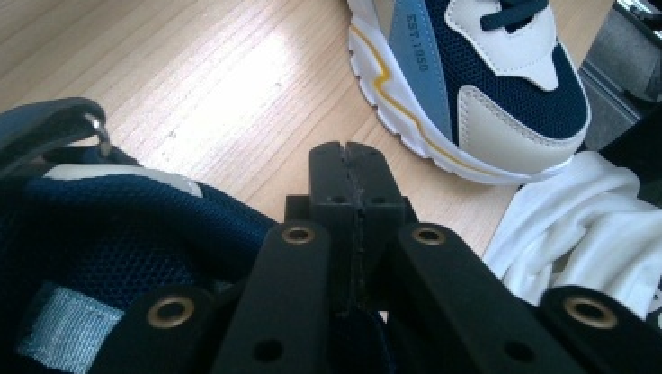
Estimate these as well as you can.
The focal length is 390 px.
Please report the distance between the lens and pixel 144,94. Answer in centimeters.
About 17.1 centimeters
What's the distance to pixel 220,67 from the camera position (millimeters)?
About 185 millimeters
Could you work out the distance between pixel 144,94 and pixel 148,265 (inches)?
About 4.2 inches
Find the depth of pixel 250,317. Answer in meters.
About 0.056 meters
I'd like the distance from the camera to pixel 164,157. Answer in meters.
About 0.167 meters
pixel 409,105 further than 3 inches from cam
Yep
